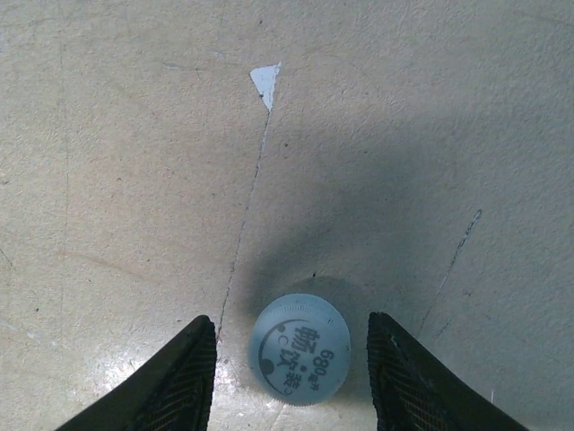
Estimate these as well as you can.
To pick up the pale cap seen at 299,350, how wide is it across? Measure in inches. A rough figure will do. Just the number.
1
